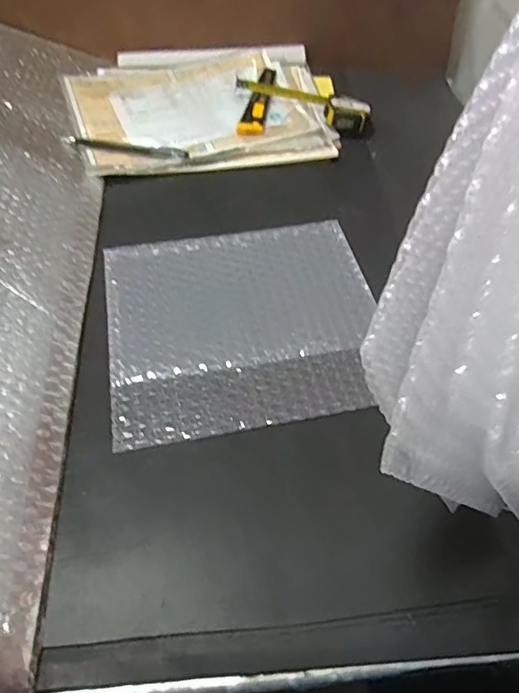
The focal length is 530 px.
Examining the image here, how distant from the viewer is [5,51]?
2.364 ft

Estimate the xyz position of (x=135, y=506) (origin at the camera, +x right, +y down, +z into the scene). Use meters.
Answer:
(-0.090, 0.116, 0.386)

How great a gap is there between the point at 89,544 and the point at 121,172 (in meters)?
0.433

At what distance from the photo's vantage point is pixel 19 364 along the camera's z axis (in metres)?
0.437

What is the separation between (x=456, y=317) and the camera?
0.201 metres

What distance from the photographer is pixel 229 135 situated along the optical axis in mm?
677

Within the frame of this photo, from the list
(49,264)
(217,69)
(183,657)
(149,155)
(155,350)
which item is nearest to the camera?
(183,657)

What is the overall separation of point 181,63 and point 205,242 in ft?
1.237

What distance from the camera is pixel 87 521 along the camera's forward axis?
37.9 cm

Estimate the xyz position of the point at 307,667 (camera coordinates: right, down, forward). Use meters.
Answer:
(0.030, 0.201, 0.332)

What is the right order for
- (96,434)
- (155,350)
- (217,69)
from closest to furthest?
(96,434) → (155,350) → (217,69)

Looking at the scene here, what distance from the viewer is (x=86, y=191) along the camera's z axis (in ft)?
1.975

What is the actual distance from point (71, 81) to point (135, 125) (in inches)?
4.96

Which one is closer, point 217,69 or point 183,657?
point 183,657

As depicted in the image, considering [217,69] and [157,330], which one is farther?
[217,69]

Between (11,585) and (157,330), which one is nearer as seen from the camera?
(11,585)

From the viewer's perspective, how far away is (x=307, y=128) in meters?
0.698

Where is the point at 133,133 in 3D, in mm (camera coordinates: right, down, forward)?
(-161, -270, 675)

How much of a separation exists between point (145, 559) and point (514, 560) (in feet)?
0.836

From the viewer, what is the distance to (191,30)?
0.805 m

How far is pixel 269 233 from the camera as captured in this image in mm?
569

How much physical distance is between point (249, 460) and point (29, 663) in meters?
0.191

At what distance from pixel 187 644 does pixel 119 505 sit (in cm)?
10.5
